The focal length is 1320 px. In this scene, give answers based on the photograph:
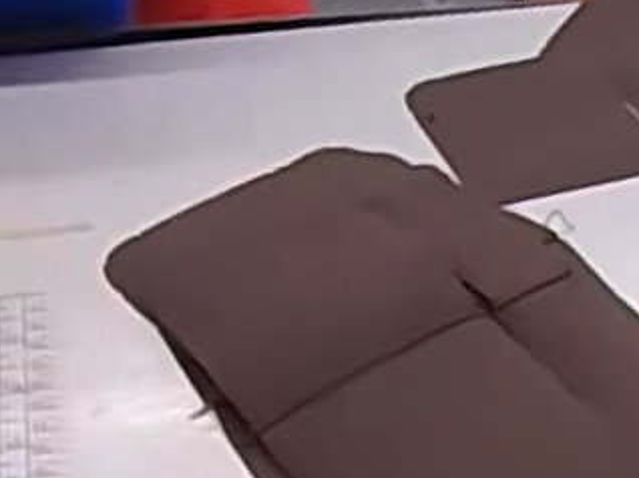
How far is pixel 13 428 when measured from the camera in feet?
1.420

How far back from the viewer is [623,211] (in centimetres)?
53.4

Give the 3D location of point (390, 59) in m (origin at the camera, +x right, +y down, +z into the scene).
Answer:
(0.033, -0.083, 0.606)

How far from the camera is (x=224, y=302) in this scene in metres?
0.469

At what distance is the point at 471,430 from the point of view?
0.421 meters

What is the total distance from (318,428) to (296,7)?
30.4 centimetres

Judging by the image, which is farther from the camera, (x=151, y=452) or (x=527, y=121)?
(x=527, y=121)

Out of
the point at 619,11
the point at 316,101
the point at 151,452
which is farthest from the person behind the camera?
the point at 619,11

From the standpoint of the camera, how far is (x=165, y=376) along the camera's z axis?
0.443m

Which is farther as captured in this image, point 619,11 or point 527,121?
point 619,11

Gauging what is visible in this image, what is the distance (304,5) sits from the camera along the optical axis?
672 mm

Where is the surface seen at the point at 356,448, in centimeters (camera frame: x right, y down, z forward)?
(1.2, 6.6, 41.7)

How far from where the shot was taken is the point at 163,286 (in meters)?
0.479

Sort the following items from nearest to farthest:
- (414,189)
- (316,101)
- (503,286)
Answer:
(503,286), (414,189), (316,101)

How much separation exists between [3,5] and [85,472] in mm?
259

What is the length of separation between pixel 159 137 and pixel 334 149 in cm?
7.6

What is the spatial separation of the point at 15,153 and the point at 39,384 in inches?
5.64

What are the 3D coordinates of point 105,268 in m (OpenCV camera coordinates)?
(-0.079, 0.011, 0.489)

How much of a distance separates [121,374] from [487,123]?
0.206 metres

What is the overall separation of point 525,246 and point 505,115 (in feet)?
0.338

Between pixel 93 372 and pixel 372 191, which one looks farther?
pixel 372 191

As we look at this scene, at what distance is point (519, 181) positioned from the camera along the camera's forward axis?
0.526 metres

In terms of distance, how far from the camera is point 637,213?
1.748 feet
